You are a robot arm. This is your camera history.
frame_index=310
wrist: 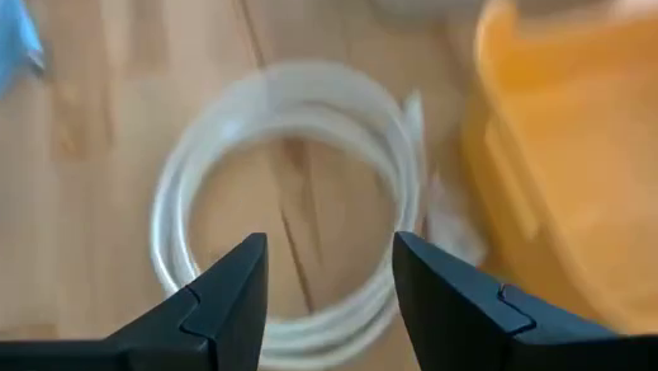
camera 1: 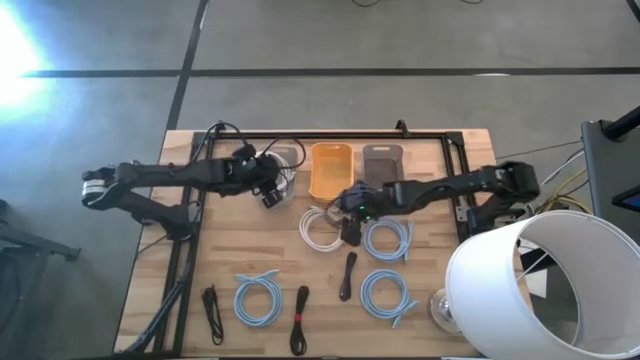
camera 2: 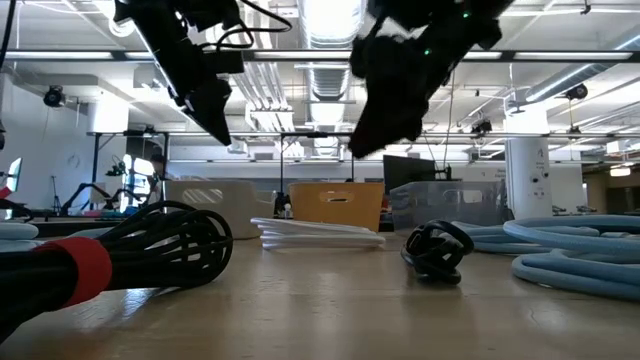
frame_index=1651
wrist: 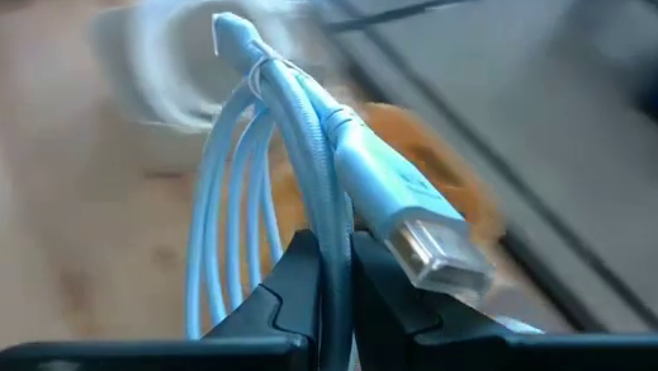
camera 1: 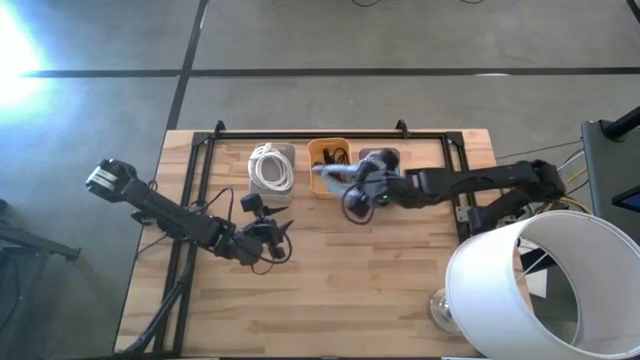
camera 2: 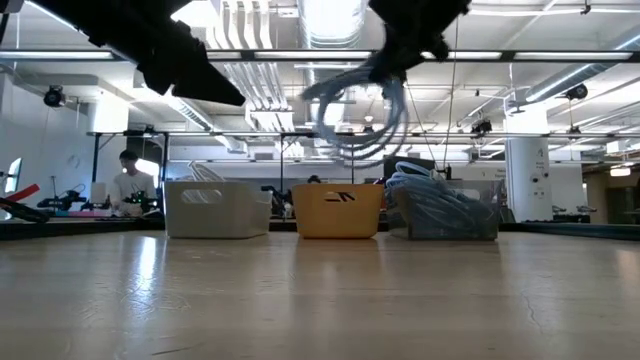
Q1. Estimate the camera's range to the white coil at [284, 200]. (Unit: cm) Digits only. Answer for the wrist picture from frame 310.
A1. 22.7

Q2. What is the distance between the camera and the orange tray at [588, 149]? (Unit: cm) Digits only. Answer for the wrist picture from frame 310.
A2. 22.7

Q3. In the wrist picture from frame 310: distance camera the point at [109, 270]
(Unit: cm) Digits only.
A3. 21.7

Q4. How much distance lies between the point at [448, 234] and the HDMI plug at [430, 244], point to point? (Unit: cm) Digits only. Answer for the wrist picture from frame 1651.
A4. 0.7

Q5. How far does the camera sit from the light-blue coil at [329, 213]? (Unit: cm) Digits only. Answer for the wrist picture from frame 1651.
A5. 9.6

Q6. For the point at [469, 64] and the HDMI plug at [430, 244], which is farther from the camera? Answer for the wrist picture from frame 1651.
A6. point at [469, 64]

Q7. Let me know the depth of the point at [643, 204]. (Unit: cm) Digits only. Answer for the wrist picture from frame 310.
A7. 21.7

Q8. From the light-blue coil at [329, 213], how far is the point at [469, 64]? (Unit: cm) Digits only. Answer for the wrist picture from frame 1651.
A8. 236.1

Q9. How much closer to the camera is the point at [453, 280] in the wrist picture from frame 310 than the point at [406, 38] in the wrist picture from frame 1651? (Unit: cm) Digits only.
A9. 210.5

